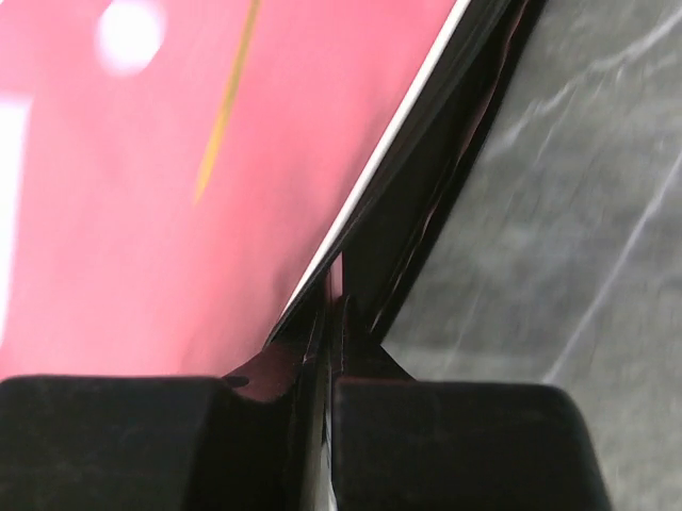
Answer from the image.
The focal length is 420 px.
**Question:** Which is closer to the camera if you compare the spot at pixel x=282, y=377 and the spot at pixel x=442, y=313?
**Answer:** The spot at pixel x=282, y=377, it seems.

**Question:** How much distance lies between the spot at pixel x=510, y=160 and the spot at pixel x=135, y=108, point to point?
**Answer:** The distance is about 6.4 inches.

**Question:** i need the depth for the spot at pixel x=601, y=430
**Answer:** I'd estimate 6.8 inches.

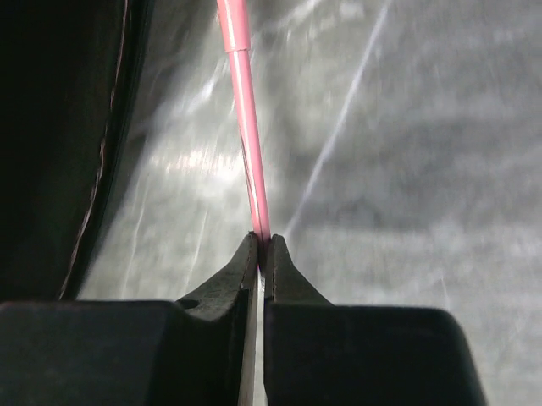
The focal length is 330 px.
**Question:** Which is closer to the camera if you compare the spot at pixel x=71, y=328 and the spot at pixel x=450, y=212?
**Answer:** The spot at pixel x=71, y=328, it seems.

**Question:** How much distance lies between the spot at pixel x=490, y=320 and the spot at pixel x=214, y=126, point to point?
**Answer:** The distance is about 7.2 inches.

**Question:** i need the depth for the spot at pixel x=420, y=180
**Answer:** I'd estimate 6.0 inches.

